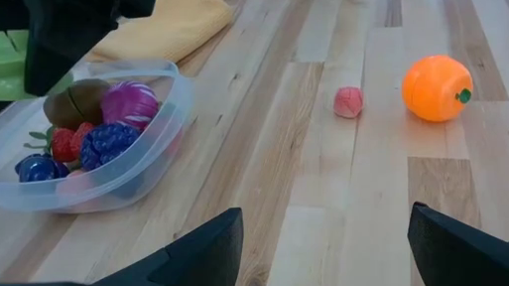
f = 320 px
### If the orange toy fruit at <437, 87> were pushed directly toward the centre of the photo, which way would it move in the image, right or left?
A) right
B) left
B

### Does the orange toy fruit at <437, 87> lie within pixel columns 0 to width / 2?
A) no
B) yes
A

